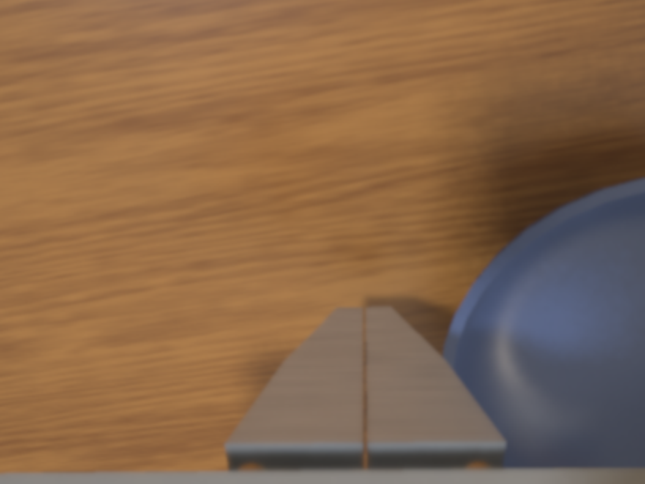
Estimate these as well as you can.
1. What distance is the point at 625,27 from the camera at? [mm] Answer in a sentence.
It's 133 mm away.
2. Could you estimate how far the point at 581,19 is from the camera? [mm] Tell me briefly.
Somewhere near 133 mm.
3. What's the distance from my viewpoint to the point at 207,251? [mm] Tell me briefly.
Close to 164 mm.
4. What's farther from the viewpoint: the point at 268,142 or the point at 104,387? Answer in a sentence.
The point at 104,387 is further.
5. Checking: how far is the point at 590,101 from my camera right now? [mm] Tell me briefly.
Close to 141 mm.
